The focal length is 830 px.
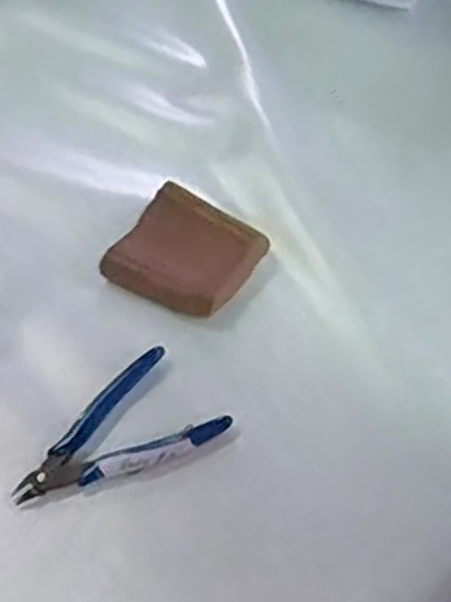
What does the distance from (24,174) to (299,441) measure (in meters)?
0.313

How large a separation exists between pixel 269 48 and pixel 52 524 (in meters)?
0.474

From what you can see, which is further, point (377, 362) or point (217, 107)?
point (217, 107)

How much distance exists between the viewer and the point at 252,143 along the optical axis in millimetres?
654

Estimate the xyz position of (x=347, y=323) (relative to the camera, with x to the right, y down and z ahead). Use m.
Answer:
(0.080, 0.014, 0.546)

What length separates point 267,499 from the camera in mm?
483

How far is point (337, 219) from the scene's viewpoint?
23.56 inches

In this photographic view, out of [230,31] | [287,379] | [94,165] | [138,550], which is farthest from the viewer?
[230,31]

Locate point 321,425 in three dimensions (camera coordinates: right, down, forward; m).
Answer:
(0.058, 0.074, 0.502)

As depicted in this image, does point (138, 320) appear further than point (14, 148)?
No

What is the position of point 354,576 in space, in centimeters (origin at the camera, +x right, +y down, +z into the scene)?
(7.0, 14.8, 46.2)

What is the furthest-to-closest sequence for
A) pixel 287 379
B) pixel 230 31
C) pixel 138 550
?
pixel 230 31, pixel 287 379, pixel 138 550

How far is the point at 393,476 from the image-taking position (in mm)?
486

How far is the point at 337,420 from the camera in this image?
0.503 m

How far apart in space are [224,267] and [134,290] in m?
0.064

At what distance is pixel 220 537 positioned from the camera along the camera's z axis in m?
0.472

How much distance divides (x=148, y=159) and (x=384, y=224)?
0.187 meters

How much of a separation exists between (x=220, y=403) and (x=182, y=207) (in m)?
0.149

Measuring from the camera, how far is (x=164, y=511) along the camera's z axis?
18.81 inches

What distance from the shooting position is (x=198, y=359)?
0.535m

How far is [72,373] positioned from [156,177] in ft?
0.560

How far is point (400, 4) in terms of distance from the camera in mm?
742

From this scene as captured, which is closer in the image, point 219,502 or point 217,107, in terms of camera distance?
point 219,502
